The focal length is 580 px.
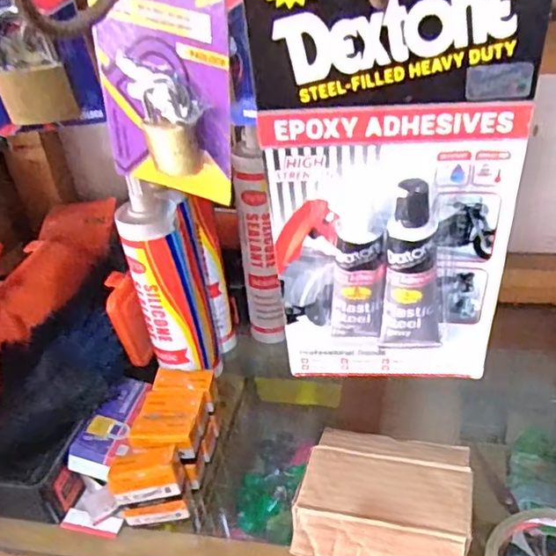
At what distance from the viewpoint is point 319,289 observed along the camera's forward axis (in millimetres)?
265

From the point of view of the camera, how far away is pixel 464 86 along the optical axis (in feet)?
0.666

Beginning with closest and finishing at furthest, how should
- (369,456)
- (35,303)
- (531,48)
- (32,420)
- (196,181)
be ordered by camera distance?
(531,48)
(196,181)
(369,456)
(32,420)
(35,303)

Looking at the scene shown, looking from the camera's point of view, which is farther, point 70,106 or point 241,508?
point 241,508

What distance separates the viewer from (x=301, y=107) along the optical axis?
0.709 ft

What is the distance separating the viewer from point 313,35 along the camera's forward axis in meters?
0.202

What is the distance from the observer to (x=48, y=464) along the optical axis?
18.47 inches

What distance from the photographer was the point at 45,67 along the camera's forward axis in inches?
12.11

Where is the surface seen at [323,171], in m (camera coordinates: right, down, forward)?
(0.018, -0.040, 0.228)

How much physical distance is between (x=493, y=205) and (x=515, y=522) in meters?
0.307

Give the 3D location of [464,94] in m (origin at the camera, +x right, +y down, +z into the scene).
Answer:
(0.063, -0.061, 0.204)

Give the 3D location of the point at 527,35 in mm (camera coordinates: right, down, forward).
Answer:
(79, -75, 191)

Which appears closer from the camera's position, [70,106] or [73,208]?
[70,106]

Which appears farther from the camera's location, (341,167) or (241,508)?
(241,508)

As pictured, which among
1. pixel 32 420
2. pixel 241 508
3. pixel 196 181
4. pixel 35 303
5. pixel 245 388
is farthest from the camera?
pixel 245 388

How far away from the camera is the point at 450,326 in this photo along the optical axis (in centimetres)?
26.5

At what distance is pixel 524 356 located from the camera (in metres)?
0.638

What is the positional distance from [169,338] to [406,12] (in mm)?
375

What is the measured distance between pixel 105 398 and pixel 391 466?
25.8 cm

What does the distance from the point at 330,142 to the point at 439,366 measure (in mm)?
125

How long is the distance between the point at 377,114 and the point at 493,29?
44 mm

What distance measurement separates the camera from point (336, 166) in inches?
8.90

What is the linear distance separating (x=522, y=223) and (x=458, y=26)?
1.818ft
